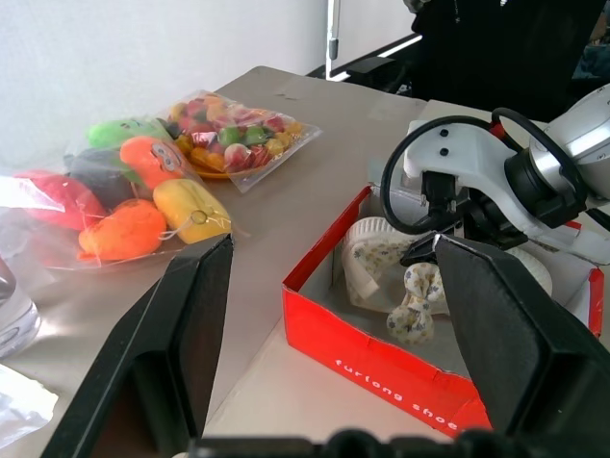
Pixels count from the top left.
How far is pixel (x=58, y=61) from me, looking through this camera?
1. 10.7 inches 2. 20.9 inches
2
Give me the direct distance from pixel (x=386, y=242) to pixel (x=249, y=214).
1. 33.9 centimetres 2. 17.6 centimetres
2
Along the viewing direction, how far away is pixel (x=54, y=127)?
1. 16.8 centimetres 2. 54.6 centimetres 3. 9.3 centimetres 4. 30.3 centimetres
2
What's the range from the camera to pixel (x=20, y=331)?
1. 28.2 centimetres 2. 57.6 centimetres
1
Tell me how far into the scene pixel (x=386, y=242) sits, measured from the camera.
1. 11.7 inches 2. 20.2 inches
1
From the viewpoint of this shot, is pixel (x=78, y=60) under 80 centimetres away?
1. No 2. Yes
2
